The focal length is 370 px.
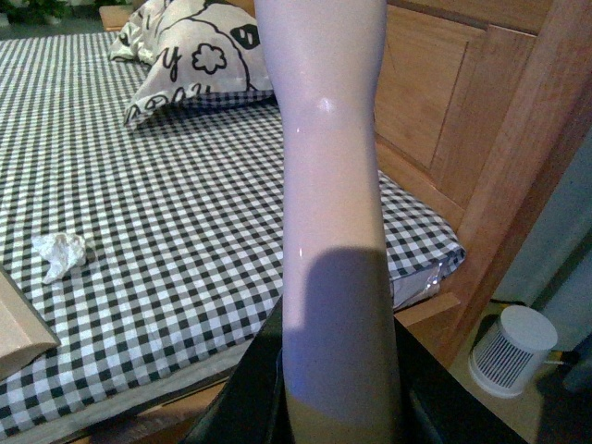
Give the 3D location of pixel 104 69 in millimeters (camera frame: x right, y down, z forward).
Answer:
(-549, -448, 1043)

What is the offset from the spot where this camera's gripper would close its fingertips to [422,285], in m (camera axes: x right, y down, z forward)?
(0.168, 0.060, 0.412)

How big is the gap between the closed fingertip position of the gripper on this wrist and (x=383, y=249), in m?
0.03

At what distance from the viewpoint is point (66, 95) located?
884 mm

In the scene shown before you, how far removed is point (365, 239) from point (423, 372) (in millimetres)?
28

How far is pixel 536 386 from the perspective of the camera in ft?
3.01

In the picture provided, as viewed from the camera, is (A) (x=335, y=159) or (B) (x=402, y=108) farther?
(B) (x=402, y=108)

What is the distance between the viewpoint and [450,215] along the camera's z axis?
21.14 inches

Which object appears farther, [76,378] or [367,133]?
[76,378]

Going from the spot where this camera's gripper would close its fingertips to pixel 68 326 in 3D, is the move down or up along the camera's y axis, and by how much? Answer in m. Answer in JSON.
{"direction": "down", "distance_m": 0.084}

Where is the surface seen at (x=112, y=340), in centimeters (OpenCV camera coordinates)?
(-18.7, 11.7, 37.2)

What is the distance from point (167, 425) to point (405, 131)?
519mm

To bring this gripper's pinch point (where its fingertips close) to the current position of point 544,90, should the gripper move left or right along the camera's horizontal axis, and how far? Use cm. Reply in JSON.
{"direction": "right", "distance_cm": 24.5}

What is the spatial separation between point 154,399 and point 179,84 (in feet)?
1.92

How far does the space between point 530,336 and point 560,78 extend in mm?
685

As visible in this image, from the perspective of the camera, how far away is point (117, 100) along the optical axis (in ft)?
2.86

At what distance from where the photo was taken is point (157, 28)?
2.835 feet

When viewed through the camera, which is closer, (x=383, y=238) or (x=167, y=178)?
(x=383, y=238)

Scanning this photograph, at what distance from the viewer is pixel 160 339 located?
1.242 ft

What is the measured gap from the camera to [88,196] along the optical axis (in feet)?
1.85

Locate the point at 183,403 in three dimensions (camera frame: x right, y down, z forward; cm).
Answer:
(-12.7, 20.0, 41.3)

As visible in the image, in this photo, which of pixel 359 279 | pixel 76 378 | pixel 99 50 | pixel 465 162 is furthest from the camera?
pixel 99 50

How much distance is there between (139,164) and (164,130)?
0.444ft

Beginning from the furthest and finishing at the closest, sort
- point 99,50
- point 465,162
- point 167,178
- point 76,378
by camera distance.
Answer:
point 99,50 > point 167,178 > point 465,162 > point 76,378

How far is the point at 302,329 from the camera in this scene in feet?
0.23

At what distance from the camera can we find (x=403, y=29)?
53.0 cm

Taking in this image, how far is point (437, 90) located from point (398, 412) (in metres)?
0.52
